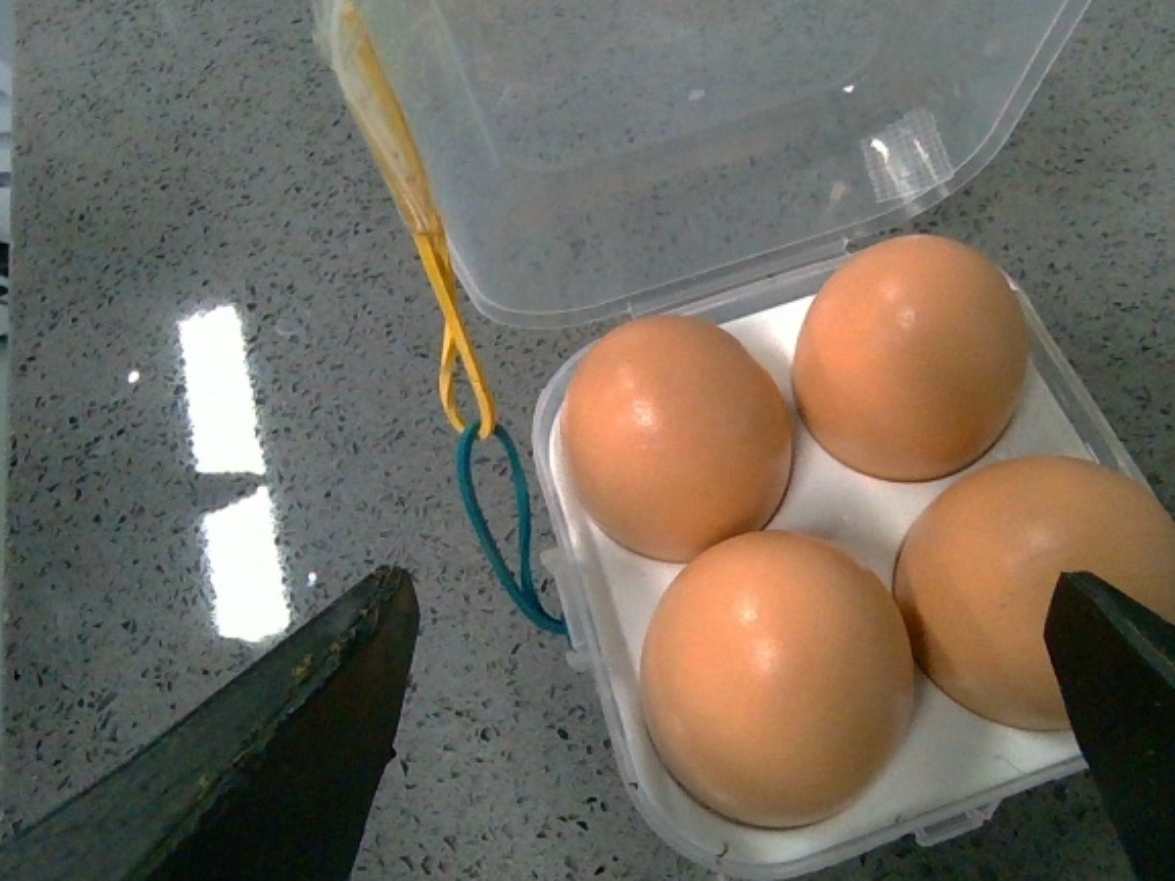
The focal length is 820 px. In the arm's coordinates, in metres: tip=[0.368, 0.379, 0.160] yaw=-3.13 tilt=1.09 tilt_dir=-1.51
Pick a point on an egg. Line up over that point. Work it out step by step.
Egg: pixel (777, 679)
Spot straight below the gripper: (718, 637)
Gap right in the image ~ 0.009 m
Gap up in the image ~ -0.006 m
Image right, in the arm's axes = (cos(yaw), sin(yaw)) = (cos(-3.13), sin(-3.13)) = (-1.000, -0.012)
Image up, in the arm's axes = (-sin(yaw), cos(yaw)) = (0.012, -1.000)
Move = gap right * image right + gap up * image up = 0.009 * (-1.000, -0.012) + (-0.006) * (0.012, -1.000) = (-0.009, 0.006) m
Target = tip + move = (0.368, 0.379) + (-0.009, 0.006) = (0.359, 0.385) m
Distance to move = sqrt((-0.009)**2 + 0.006**2) = 0.011 m
Already lined up (within 0.02 m)? 0.011 < 0.02, so yes
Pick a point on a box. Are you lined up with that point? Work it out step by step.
Box: pixel (847, 503)
Spot straight below the gripper: (718, 637)
Gap right in the image ~ 0.024 m
Gap up in the image ~ 0.031 m
Image right, in the arm's axes = (cos(yaw), sin(yaw)) = (cos(-3.13), sin(-3.13)) = (-1.000, -0.012)
Image up, in the arm's axes = (-sin(yaw), cos(yaw)) = (0.012, -1.000)
Move = gap right * image right + gap up * image up = 0.024 * (-1.000, -0.012) + 0.031 * (0.012, -1.000) = (-0.024, -0.031) m
Target = tip + move = (0.368, 0.379) + (-0.024, -0.031) = (0.344, 0.348) m
Distance to move = sqrt((-0.024)**2 + (-0.031)**2) = 0.039 m
Lined up (within 0.02 m)? 0.039 >= 0.02, so no
